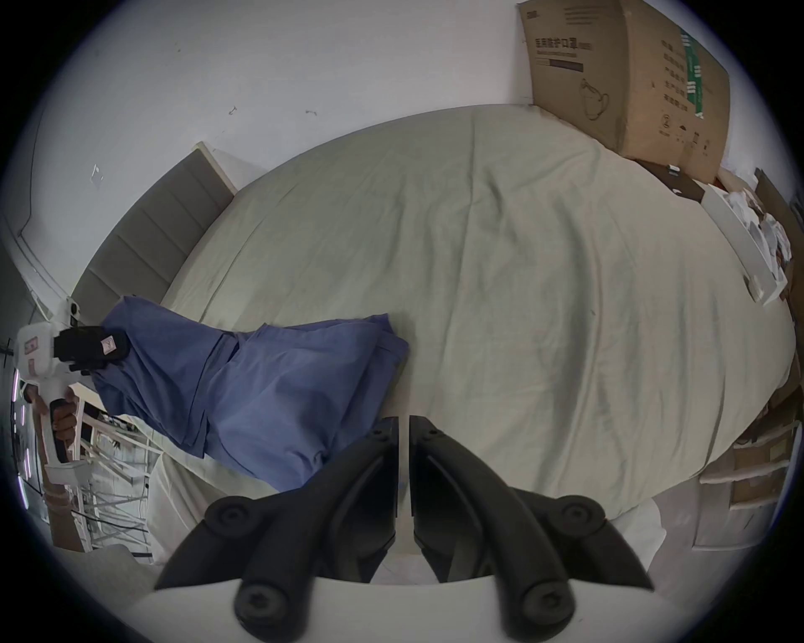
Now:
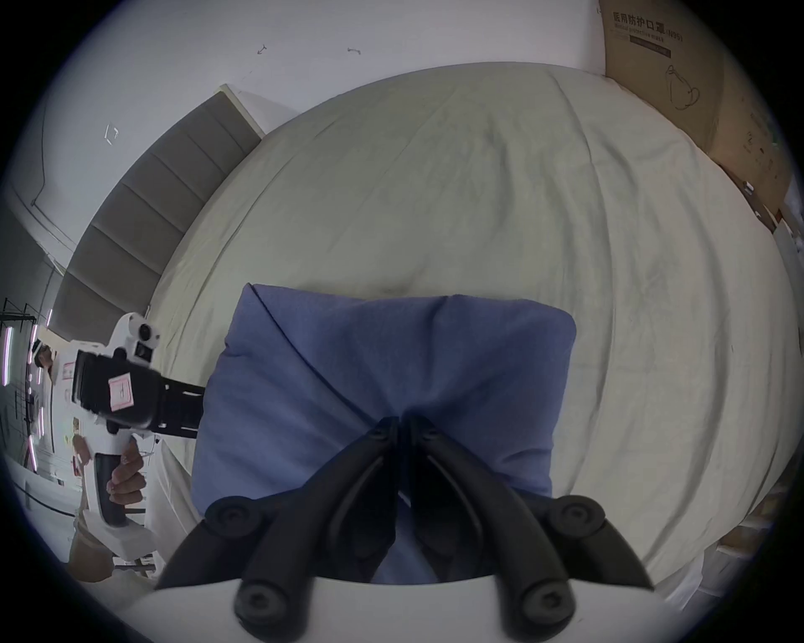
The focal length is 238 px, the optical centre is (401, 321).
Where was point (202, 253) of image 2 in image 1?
[192, 300]
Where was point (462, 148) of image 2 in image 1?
[376, 213]
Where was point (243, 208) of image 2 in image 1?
[225, 264]
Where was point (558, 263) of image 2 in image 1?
[419, 286]
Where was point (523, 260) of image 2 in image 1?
[396, 288]
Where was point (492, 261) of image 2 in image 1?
[378, 292]
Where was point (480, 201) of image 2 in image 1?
[378, 253]
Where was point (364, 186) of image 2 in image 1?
[310, 249]
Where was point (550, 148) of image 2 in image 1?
[438, 200]
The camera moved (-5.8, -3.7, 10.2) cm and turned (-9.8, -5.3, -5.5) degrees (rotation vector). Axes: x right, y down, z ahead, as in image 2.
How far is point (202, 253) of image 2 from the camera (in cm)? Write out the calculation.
Same point in image 1: (192, 300)
Lens distortion: too large to triangulate
Depth by eye ≈ 35.5 cm
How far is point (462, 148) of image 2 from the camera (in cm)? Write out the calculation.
Same point in image 1: (376, 213)
Lens distortion: too large to triangulate
Depth by eye ≈ 21.3 cm
